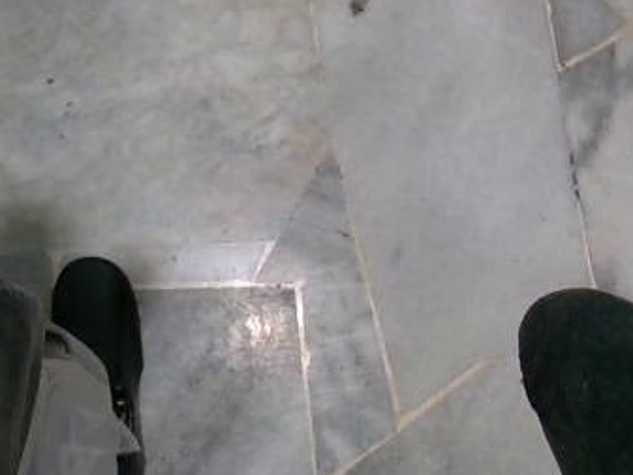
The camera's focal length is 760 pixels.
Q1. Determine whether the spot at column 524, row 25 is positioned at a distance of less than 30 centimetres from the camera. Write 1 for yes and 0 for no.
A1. 0

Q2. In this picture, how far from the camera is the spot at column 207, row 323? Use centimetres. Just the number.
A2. 63.1

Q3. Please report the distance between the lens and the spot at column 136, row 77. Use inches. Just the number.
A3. 24.9

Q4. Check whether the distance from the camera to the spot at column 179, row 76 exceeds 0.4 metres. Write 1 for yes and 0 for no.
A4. 1

